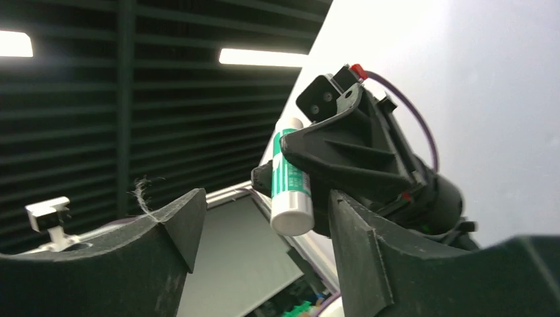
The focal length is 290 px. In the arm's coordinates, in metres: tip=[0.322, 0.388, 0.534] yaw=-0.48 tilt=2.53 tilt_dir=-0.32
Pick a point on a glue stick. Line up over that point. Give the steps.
Glue stick: at (292, 221)
Going straight down, the gripper lands at: (265, 195)
Error right in the image ≈ 0.000 m
Error up in the image ≈ -0.011 m
Image right, in the arm's axes = (cos(yaw), sin(yaw)) = (cos(-0.48), sin(-0.48)) = (0.887, -0.462)
Image up, in the arm's axes = (-sin(yaw), cos(yaw)) = (0.462, 0.887)
Move = error right * image right + error up * image up = 0.000 * (0.887, -0.462) + (-0.011) * (0.462, 0.887) = (-0.005, -0.010) m
New position = tip + move = (0.322, 0.388) + (-0.005, -0.010) = (0.317, 0.378) m
Distance to move = sqrt((-0.005)^2 + (-0.010)^2) = 0.011 m
Lined up to begin with (within 0.02 m)? 0.011 < 0.02, so yes
